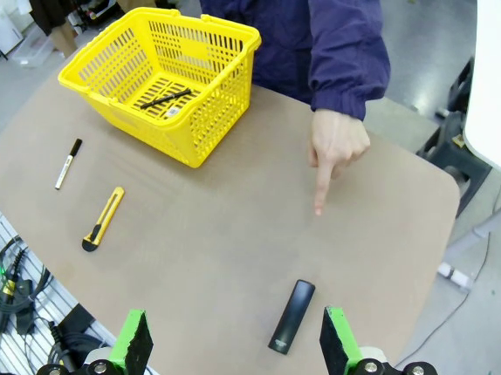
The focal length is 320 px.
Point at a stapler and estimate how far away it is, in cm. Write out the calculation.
Location: (292, 316)
Edges: (276, 352), (307, 281)
Span in pixels = √((307 - 276)² + (352 - 281)²) = 77 px
Physical span ≈ 11.4 cm
Distance from the camera = focal length × physical span / span in pixels = 320 × 11.4 / 77 = 47.4 cm
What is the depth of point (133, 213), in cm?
60.1
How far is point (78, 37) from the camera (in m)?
2.48
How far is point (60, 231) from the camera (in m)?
0.61
